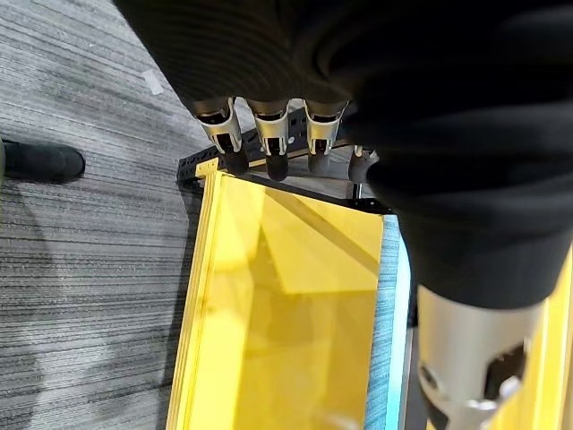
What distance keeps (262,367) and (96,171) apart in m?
0.438

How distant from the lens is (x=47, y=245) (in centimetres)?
45.9

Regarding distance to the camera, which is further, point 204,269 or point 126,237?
point 126,237

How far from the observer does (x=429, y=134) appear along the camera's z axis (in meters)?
0.050

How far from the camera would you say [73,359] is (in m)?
0.480

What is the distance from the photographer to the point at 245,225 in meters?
0.406

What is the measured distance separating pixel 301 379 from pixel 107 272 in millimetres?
389

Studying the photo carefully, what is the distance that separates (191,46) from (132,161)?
542mm

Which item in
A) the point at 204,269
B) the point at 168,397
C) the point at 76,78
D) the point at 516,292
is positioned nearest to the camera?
the point at 516,292

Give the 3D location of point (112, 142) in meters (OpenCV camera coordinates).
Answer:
(-0.326, -0.160, 0.509)

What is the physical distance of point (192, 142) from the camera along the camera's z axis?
59.1 cm

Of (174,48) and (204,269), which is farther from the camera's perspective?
(204,269)

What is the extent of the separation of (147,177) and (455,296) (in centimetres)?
58.5

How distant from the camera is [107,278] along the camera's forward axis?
0.506 meters

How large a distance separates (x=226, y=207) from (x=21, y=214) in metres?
0.338

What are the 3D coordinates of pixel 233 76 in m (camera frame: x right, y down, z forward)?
(-0.017, -0.044, 0.080)

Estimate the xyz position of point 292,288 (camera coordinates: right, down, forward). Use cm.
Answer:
(-0.1, 9.4, 45.6)

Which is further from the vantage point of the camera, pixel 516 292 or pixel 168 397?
pixel 168 397

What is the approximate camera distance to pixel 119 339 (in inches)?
20.38

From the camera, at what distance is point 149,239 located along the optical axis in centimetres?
54.3

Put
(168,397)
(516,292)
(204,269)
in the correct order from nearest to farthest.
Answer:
(516,292)
(204,269)
(168,397)

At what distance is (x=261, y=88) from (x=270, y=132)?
68mm

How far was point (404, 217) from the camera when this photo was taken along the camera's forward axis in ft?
0.210
